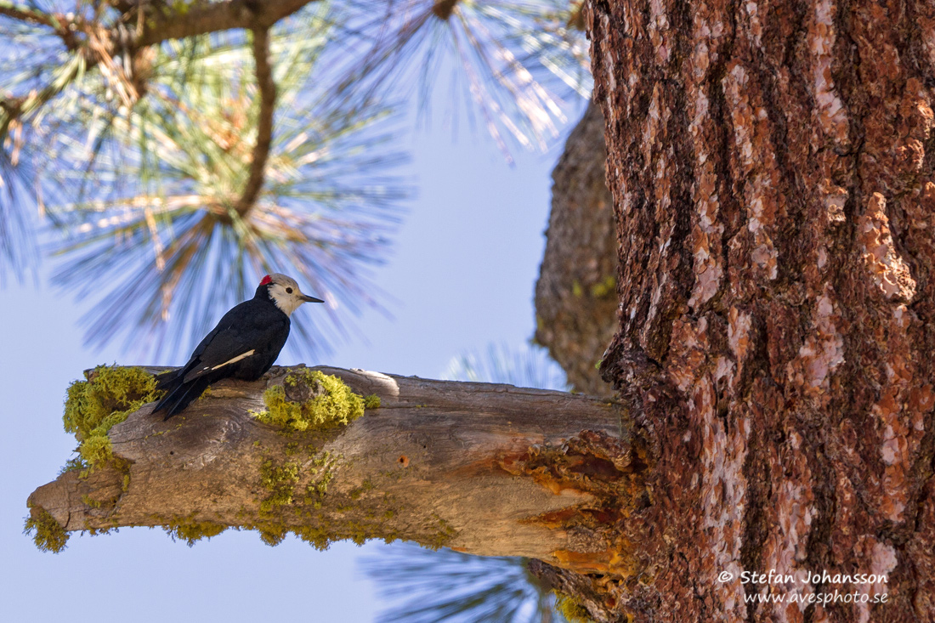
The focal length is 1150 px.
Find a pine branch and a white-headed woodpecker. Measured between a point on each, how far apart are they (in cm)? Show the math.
Pine branch: pixel (371, 470), depth ~ 108.4 cm
White-headed woodpecker: pixel (236, 344), depth ~ 122.7 cm
Gap across the image ~ 19.2 cm
Depth gap = 122.7 - 108.4 = 14.3 cm
Distance = sqrt(gap across the image**2 + depth gap**2) = sqrt(19.2**2 + 14.3**2) = 23.9 cm
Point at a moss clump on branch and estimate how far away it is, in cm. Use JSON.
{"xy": [310, 402], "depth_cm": 108.8}
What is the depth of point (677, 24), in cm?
109.6
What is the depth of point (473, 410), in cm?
112.5
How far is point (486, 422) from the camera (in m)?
1.113
